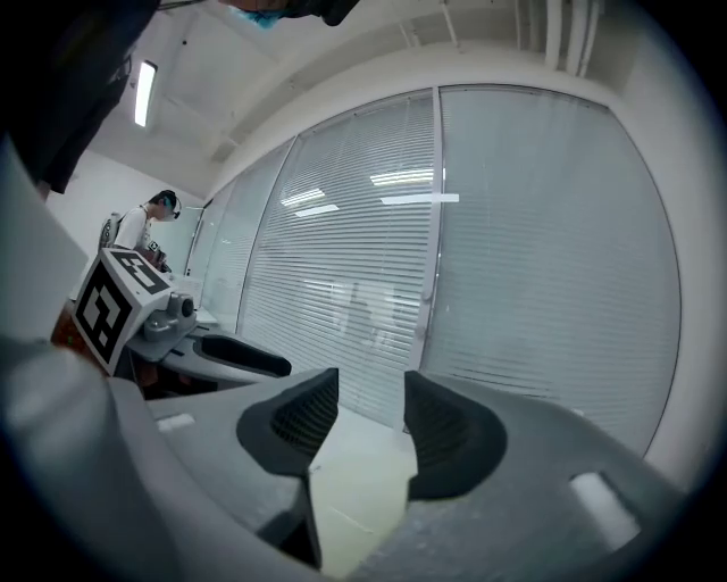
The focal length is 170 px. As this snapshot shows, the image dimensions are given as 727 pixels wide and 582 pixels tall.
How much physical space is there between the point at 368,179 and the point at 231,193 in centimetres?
205.5

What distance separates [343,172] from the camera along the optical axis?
75.6 cm

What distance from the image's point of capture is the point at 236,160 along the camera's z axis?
6.506 ft

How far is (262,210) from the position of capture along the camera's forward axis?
1.06 m

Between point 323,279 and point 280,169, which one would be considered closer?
point 323,279

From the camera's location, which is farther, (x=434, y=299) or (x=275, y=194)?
(x=275, y=194)

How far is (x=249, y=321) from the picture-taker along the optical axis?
917 mm

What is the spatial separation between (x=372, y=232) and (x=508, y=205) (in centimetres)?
45.5

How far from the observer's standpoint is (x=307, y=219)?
0.81 meters

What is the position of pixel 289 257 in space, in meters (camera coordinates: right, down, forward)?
(-0.389, -0.153, 0.820)

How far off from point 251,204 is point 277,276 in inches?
35.73

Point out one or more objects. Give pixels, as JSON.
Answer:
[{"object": "board", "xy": [353, 501]}]

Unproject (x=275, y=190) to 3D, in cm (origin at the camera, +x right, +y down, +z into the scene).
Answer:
(-64.7, -69.7, 105.0)

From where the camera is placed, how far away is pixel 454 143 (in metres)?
0.48

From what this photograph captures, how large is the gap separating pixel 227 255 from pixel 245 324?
2.512 ft

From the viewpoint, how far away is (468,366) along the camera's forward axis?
1.319 feet

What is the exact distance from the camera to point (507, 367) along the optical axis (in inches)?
13.80

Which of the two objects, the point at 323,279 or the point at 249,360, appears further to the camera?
the point at 323,279
